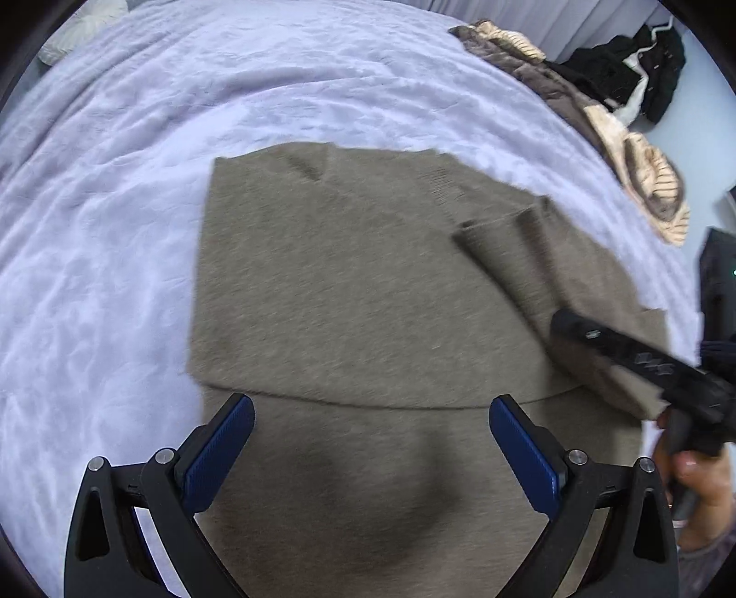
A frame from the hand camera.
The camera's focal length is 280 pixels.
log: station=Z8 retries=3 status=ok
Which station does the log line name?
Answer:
Z8
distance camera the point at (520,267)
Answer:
~19.3 cm
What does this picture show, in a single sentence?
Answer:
A partly folded grey-brown garment lies on a pale lilac bed cover, with black and blue gripper jaws at the bottom and a hand holding a black device at the right.
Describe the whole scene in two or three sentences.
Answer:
A grey-brown knit garment is spread out and partly folded on a soft, pale lilac cover. Two black gripper jaws with blue pads reach in from the bottom edge, while a hand holding another black device is at the right. Dark and striped fabrics are bunched up near the top right.
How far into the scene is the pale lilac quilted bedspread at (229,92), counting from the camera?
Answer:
~22.2 cm
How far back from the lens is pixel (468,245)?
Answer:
~19.9 cm
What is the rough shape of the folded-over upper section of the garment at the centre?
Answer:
Roughly rectangular
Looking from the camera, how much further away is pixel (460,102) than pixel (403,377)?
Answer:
~10.7 cm
